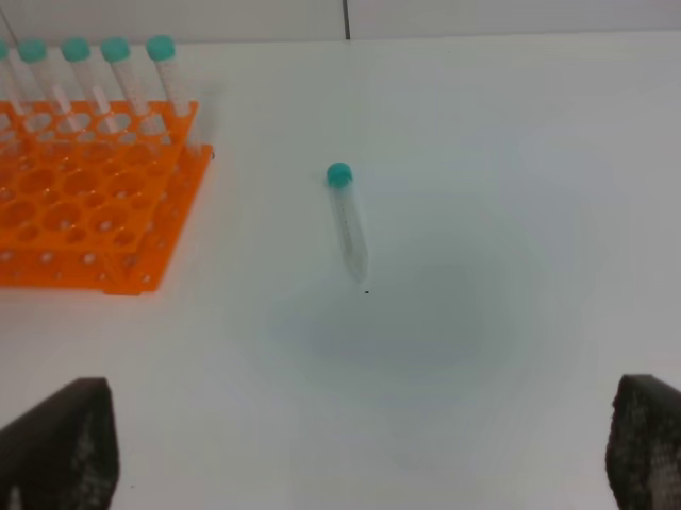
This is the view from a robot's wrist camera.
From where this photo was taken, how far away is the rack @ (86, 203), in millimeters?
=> 501 mm
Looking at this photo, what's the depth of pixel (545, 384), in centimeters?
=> 42.3 cm
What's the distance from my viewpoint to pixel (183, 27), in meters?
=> 0.710 m
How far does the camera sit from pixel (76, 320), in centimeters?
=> 47.3 cm
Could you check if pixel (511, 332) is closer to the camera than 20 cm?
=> no
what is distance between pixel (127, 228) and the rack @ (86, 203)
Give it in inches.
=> 2.0 in
